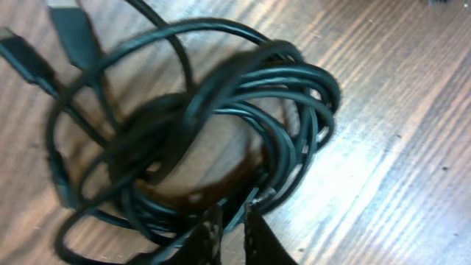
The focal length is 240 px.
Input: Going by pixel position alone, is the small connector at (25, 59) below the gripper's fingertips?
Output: no
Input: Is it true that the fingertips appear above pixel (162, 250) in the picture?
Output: yes
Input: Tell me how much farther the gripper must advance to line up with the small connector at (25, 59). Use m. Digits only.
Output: 0.050
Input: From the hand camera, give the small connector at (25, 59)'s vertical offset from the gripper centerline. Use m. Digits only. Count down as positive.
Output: -0.053
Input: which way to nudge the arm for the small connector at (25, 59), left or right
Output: left
